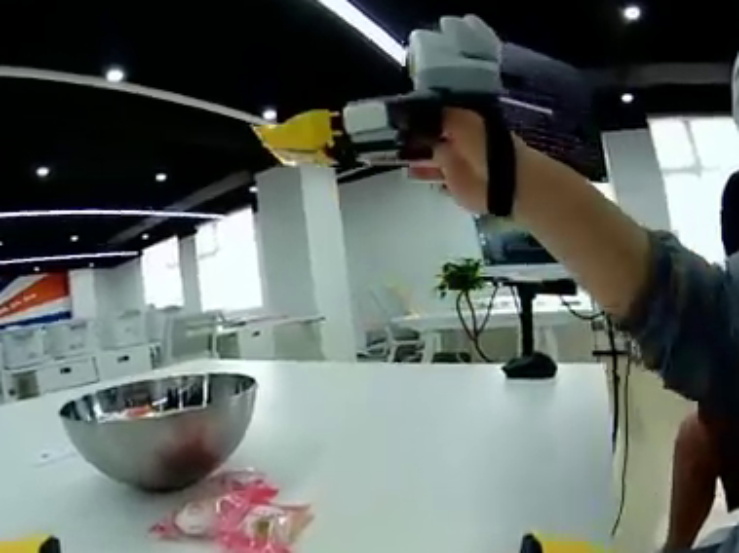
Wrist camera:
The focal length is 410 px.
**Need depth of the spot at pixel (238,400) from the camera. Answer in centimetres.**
The spot at pixel (238,400) sits 31.6 centimetres from the camera.

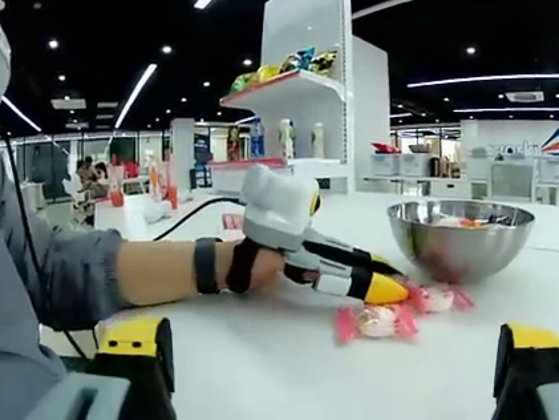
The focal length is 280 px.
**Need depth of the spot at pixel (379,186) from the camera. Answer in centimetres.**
The spot at pixel (379,186) sits 308.3 centimetres from the camera.

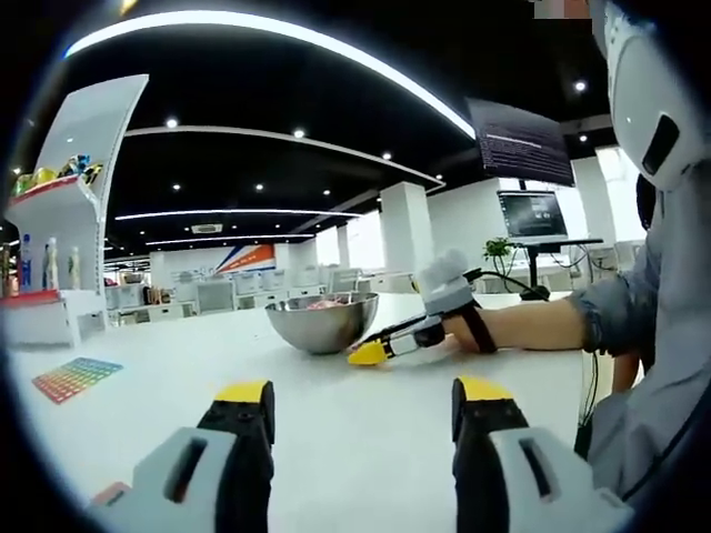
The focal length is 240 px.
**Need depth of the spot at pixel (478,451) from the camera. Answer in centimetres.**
The spot at pixel (478,451) sits 5.3 centimetres from the camera.

